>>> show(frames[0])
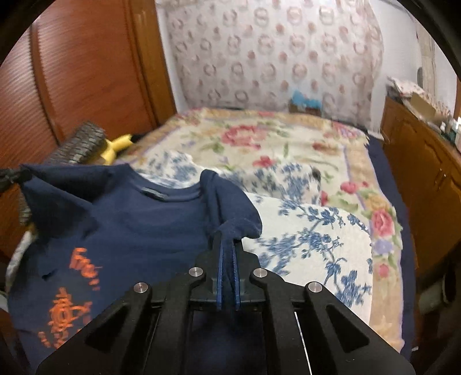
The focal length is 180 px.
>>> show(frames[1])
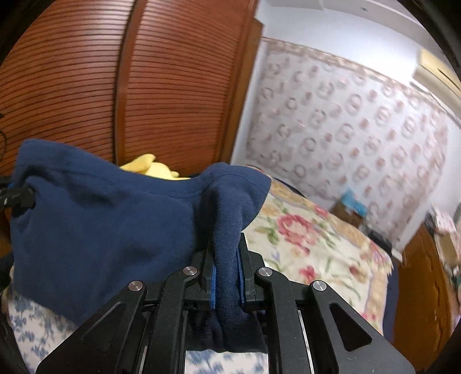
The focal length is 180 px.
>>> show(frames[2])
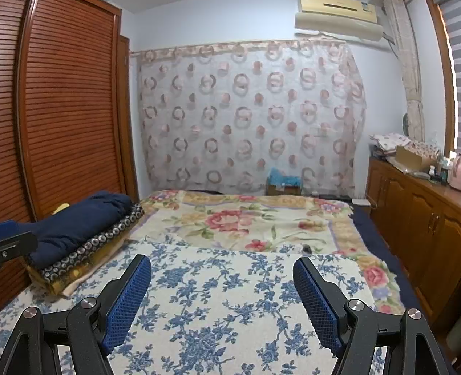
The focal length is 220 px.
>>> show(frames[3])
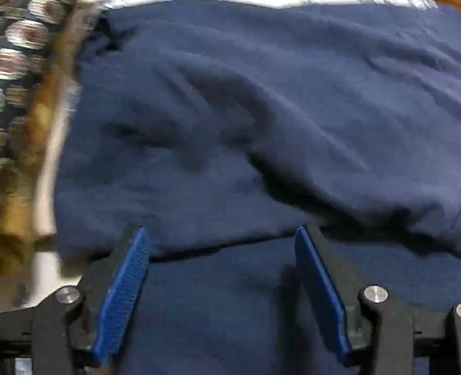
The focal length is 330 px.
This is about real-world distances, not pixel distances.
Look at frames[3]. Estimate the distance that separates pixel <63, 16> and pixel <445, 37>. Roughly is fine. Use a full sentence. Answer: The distance separating pixel <63, 16> and pixel <445, 37> is roughly 0.37 metres.
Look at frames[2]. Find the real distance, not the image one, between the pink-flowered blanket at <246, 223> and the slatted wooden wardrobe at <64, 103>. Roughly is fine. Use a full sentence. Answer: The distance from the pink-flowered blanket at <246, 223> to the slatted wooden wardrobe at <64, 103> is 1.15 metres.
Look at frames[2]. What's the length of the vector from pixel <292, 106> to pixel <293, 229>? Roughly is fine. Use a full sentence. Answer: The distance separating pixel <292, 106> and pixel <293, 229> is roughly 1.30 metres.
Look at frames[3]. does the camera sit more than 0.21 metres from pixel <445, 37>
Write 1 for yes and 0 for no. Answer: 1
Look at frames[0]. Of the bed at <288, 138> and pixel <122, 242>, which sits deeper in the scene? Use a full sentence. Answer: Between the bed at <288, 138> and pixel <122, 242>, the object deeper in the scene is the bed at <288, 138>.
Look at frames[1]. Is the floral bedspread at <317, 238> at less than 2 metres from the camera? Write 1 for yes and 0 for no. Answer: 1
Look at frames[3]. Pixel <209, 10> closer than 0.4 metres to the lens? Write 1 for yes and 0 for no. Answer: 1
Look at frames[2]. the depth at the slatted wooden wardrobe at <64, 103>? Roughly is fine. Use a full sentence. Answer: The estimated depth of the slatted wooden wardrobe at <64, 103> from the camera is 0.82 metres.
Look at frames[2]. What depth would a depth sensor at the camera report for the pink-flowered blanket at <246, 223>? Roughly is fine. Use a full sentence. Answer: The range from the camera to the pink-flowered blanket at <246, 223> is 1.20 metres.
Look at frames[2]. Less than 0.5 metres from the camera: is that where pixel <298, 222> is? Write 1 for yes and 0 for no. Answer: 0
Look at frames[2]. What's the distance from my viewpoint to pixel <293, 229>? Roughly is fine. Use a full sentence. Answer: Relative to the camera, pixel <293, 229> sits at a depth of 1.11 metres.
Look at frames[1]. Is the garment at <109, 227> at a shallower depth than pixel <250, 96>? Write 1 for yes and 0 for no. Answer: 1
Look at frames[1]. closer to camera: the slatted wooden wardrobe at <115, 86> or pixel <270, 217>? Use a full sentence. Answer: The slatted wooden wardrobe at <115, 86> and pixel <270, 217> differ in depth, and the closer of them is the slatted wooden wardrobe at <115, 86>.
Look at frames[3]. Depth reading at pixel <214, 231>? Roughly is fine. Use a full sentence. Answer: Judging by eye, pixel <214, 231> is 0.14 metres from the camera.
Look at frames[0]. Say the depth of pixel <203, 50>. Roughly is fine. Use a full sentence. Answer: The depth of pixel <203, 50> is 1.47 metres.
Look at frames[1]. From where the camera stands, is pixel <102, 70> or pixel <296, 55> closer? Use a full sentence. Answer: Measured from the camera, the closer of pixel <102, 70> and pixel <296, 55> is pixel <102, 70>.
